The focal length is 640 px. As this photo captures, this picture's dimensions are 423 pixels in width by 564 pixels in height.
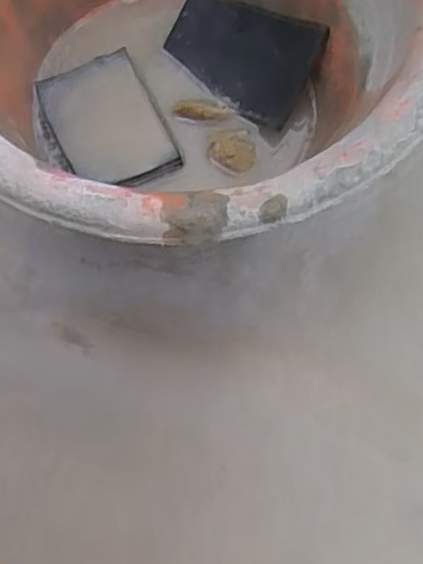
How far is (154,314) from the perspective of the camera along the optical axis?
39.1cm

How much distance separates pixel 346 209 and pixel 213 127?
106mm

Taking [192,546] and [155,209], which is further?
[192,546]

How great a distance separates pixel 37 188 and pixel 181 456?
0.194 metres

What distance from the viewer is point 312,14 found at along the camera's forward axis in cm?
36.9

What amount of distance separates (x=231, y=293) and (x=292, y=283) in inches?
1.54

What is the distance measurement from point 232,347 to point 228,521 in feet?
0.314

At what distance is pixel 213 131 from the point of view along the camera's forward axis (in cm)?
37.7

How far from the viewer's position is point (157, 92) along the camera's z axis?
38.8 cm

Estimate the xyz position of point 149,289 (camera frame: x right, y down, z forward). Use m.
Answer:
(-0.039, 0.005, 0.395)

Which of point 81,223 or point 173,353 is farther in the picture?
point 173,353

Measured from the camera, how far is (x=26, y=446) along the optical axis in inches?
14.21

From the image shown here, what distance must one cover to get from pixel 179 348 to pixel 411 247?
16.3 centimetres

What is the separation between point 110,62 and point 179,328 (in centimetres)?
16.9

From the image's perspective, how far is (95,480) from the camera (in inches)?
14.24

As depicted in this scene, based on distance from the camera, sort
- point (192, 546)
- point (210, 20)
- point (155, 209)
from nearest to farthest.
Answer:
point (155, 209) < point (192, 546) < point (210, 20)

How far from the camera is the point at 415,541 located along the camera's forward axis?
1.177 feet

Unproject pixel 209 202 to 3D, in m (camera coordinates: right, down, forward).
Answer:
(-0.001, -0.030, 0.239)

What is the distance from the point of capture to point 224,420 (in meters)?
0.375

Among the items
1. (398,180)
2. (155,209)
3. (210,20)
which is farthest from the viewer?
(398,180)

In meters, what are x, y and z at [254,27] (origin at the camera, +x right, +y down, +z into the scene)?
(0.026, -0.157, 0.382)

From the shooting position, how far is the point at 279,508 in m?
0.361

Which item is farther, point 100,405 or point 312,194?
point 100,405
